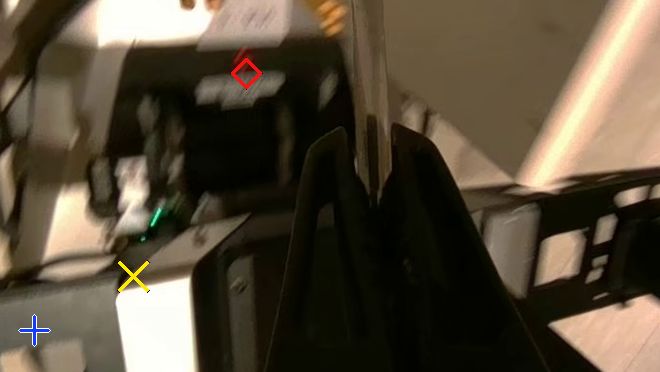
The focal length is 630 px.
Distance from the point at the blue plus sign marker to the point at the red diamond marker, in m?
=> 0.42 m.
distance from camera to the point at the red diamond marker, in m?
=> 0.76 m.
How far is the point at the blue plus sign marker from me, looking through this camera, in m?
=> 0.42 m.
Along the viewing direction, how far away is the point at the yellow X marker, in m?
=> 0.44 m.
